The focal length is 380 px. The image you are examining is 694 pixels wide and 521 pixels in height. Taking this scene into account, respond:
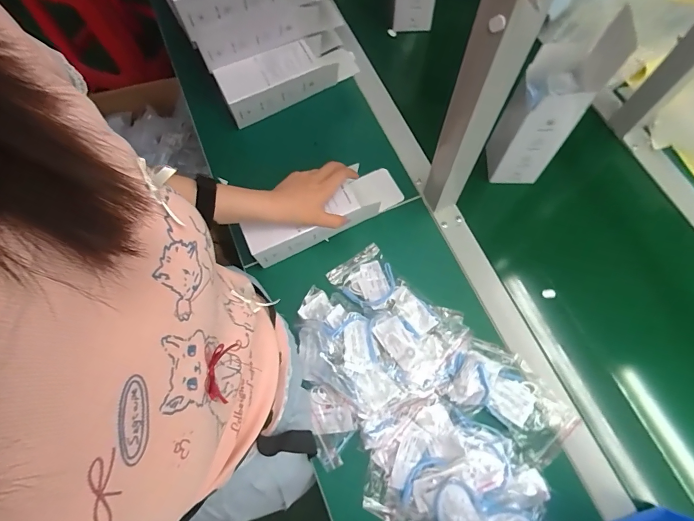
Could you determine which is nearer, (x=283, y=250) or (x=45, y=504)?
(x=45, y=504)

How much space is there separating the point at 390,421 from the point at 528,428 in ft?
0.571

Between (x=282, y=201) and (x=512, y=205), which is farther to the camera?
(x=512, y=205)

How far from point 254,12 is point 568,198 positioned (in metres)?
0.607

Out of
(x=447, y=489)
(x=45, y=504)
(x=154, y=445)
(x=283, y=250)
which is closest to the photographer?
(x=45, y=504)

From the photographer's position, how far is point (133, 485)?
18.0 centimetres

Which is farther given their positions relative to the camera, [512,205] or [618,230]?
[512,205]

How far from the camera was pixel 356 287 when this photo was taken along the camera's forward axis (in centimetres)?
55.7

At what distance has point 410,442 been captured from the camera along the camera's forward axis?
474mm

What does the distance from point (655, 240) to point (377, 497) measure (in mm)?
578

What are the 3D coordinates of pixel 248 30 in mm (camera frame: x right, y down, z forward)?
(-145, -339, 562)

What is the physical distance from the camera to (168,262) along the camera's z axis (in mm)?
226

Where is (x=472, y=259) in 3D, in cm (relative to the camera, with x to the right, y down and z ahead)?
(19.0, -0.1, 57.7)

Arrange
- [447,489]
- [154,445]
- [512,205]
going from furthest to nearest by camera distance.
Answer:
[512,205] → [447,489] → [154,445]

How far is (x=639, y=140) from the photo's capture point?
0.631 meters

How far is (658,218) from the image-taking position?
60.3 centimetres

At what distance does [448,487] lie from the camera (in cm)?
44.3

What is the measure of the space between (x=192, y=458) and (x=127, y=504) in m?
0.040

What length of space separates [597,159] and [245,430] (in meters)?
0.676

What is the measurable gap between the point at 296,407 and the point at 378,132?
0.452 meters

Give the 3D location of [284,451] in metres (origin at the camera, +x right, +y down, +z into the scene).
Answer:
(-0.066, 0.202, 0.402)

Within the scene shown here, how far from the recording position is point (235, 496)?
1.226 ft

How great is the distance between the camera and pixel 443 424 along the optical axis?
0.481 m
